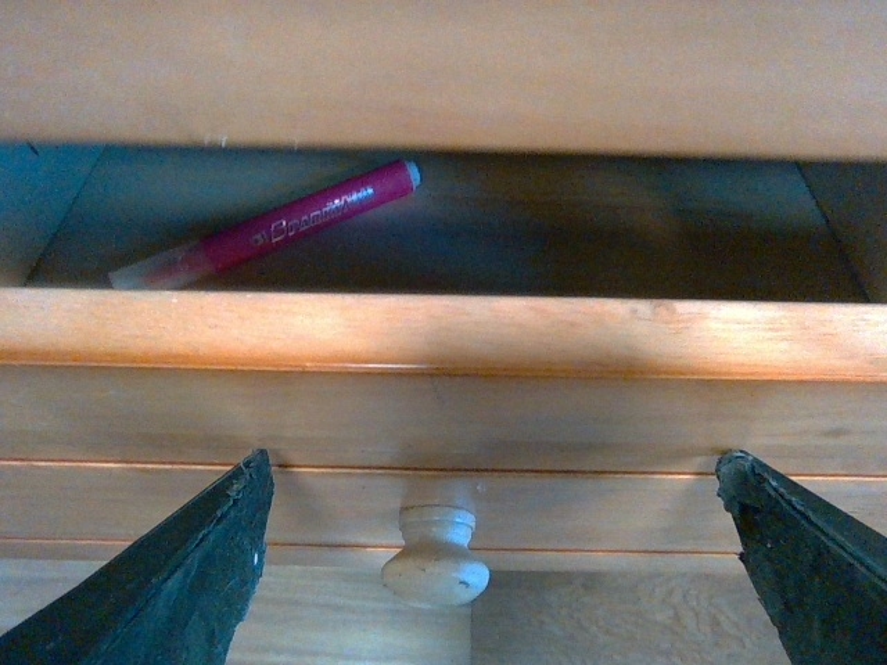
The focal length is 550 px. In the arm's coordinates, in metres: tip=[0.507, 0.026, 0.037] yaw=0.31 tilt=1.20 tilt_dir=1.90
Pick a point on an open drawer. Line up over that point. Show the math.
Open drawer: at (444, 334)
Where the gripper would land: (487, 463)
Gap right in the image ≈ -0.007 m
Gap up in the image ≈ 0.002 m
Image right, in the arm's axes = (cos(yaw), sin(yaw)) = (cos(0.31), sin(0.31)) = (0.952, 0.305)
Image up, in the arm's axes = (-sin(yaw), cos(yaw)) = (-0.305, 0.952)
Move = gap right · image right + gap up · image up = -0.007 · (0.952, 0.305) + 0.002 · (-0.305, 0.952) = (-0.007, 0.000) m
New position = tip + move = (0.507, 0.026) + (-0.007, 0.000) = (0.500, 0.026) m
Length of the move = √((-0.007)² + 0.000²) = 0.007 m
Lined up before the move (within 0.02 m)? 0.007 < 0.02, so yes
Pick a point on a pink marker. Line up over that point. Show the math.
Pink marker: at (270, 226)
Where the gripper would land: (487, 463)
Gap right in the image ≈ -0.078 m
Gap up in the image ≈ 0.124 m
Image right, in the arm's axes = (cos(yaw), sin(yaw)) = (cos(0.31), sin(0.31)) = (0.952, 0.305)
Image up, in the arm's axes = (-sin(yaw), cos(yaw)) = (-0.305, 0.952)
Move = gap right · image right + gap up · image up = -0.078 · (0.952, 0.305) + 0.124 · (-0.305, 0.952) = (-0.112, 0.094) m
New position = tip + move = (0.507, 0.026) + (-0.112, 0.094) = (0.395, 0.120) m
Length of the move = √((-0.112)² + 0.094²) = 0.146 m
Lined up before the move (within 0.02 m)? 0.146 ≥ 0.02, so no
